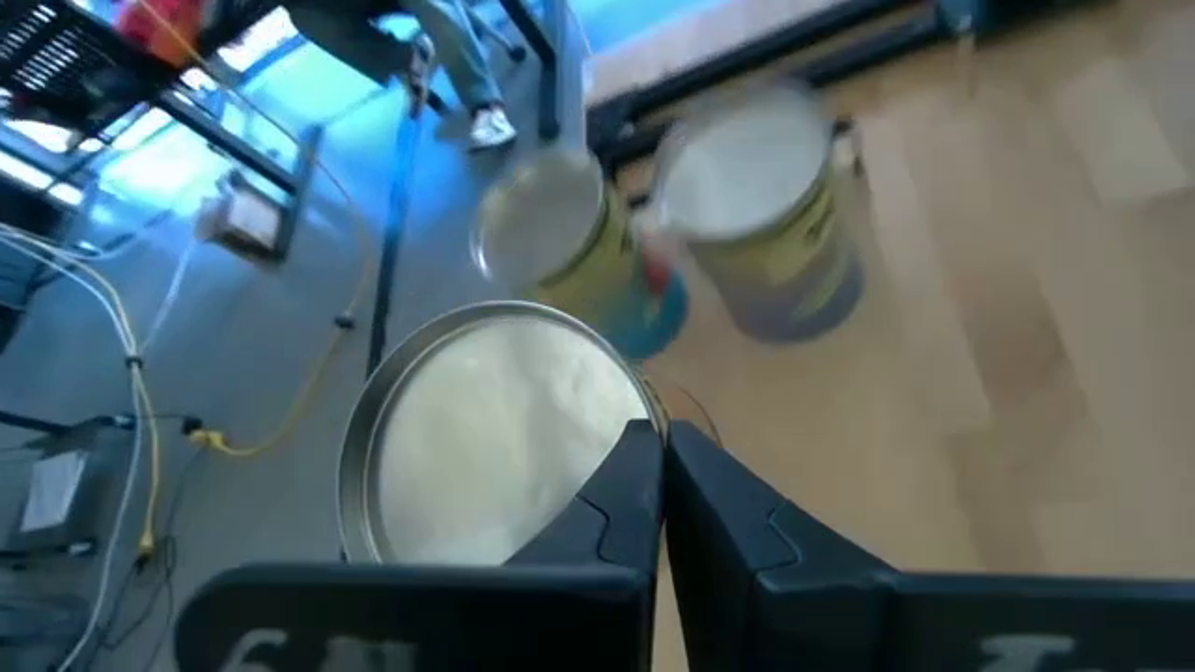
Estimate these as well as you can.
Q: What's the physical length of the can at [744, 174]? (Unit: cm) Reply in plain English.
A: My estimate is 10.8 centimeters.
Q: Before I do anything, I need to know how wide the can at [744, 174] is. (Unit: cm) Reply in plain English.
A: roughly 5.6 centimeters
